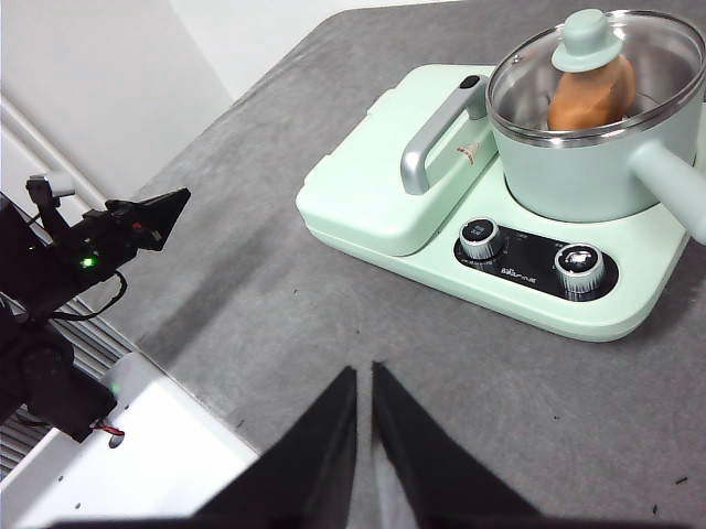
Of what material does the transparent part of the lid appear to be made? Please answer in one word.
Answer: Glass
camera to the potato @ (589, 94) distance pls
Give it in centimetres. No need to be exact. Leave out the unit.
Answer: 38
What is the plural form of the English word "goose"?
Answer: Geese
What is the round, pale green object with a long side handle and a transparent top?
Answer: It is a cooking pot with a lid.
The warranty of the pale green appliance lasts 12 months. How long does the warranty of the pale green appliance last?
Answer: The warranty of the pale green appliance lasts 12 months.
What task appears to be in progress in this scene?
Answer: Placing food in a pot
